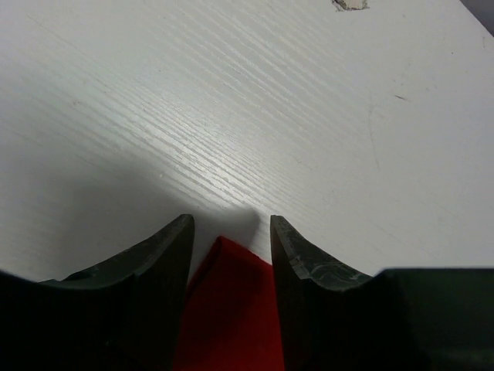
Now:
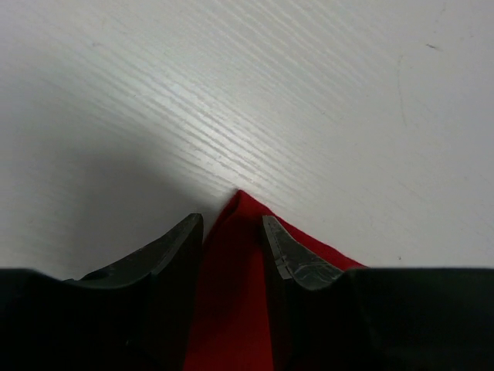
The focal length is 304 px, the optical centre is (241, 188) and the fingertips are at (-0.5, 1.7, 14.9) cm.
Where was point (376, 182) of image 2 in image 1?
[353, 226]
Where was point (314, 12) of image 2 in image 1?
[288, 69]
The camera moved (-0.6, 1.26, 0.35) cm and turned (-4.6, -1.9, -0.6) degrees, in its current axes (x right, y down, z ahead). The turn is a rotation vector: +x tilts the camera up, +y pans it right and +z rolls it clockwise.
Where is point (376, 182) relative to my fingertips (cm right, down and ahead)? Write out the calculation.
In image 1: (353, 226)
Lens distortion: small
Corrected for the turn = (353, 226) rotated by (4.6, 1.9, 0.6) degrees = (363, 203)
Disparity in y = 203 - 182 = 21 px
Pixels from centre = 203 - 188 = 15 px
Depth = (focal length * move down - pixels from centre * move ahead) / disparity = (304 * 1.26 - 15 * 0.35) / 21 = (383.04 - 5.25) / 21 = 377.79 / 21 = 18.0 cm
Right of the camera = (x - centre x) * depth / focal length = (376 - 241) * 18.0 / 304 = 8.0 cm
Down from the camera = (y - centre y) * depth / focal length = (182 - 188) * 18.0 / 304 = -0.4 cm
From the fingertips = (right, down, depth) - fingertips = (8.0, -0.4, 18.0) - (-0.5, 1.7, 14.9) = (8.5, -2.1, 3.1) cm
Is that point where the fingertips would close? no
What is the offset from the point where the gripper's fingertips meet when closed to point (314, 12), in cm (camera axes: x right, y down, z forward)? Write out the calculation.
In image 1: (288, 69)
Lens distortion: small
Corrected for the turn = (288, 69) rotated by (4.6, 1.9, 0.6) degrees = (302, 40)
Disparity in y = 40 - 12 = 28 px
Pixels from centre = 40 - 188 = -148 px
Depth = (focal length * move down - pixels from centre * move ahead) / disparity = (304 * 1.26 - (-148) * 0.35) / 28 = (383.04 - (-51.8)) / 28 = 434.84 / 28 = 15.5 cm
Right of the camera = (x - centre x) * depth / focal length = (314 - 241) * 15.5 / 304 = 3.7 cm
Down from the camera = (y - centre y) * depth / focal length = (12 - 188) * 15.5 / 304 = -9.0 cm
From the fingertips = (right, down, depth) - fingertips = (3.7, -9.0, 15.5) - (-0.5, 1.7, 14.9) = (4.2, -10.7, 0.6) cm
Is that point where the fingertips would close? no
